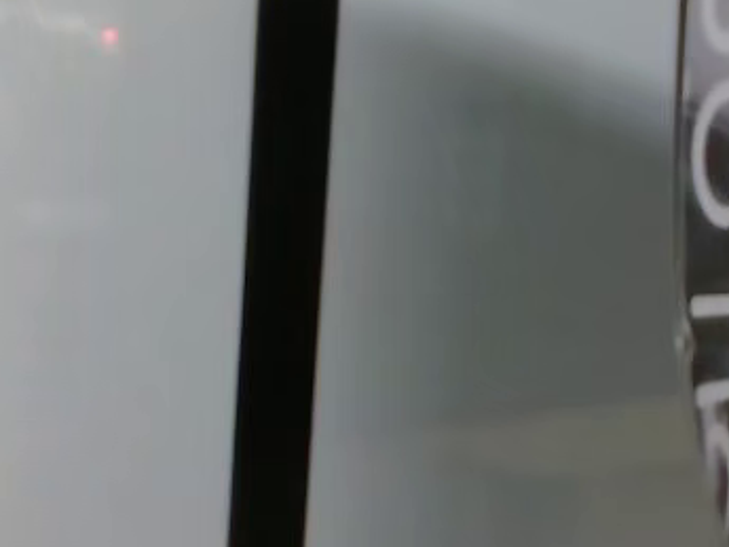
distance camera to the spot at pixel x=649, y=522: 11.0 in
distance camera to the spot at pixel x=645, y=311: 10.8 in
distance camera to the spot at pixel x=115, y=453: 8.1 in
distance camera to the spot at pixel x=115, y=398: 8.0 in
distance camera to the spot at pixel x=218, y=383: 8.4 in
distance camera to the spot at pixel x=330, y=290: 8.9 in
